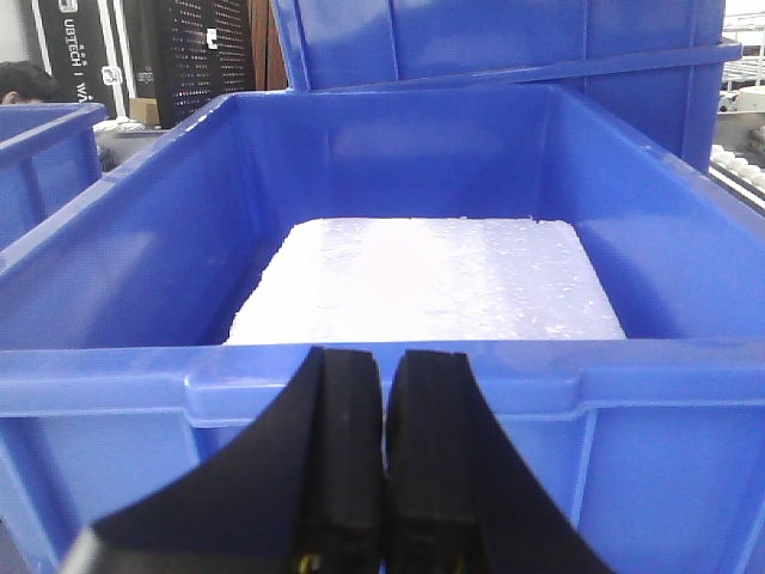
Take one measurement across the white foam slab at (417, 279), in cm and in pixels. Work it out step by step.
Real size ≈ 23.8 cm
Endpoints: (260, 281), (597, 277)
Apparent size = sqrt((597 - 260)^2 + (281 - 277)^2) = 337 px
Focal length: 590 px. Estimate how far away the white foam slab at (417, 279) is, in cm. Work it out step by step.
Depth = focal length * real size / apparent size = 590 * 23.8 / 337 = 41.7 cm
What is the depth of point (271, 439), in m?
0.085
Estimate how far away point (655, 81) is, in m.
0.595
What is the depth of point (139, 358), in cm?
19.0
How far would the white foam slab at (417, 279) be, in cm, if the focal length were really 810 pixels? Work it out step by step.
Depth = focal length * real size / apparent size = 810 * 23.8 / 337 = 57.2 cm
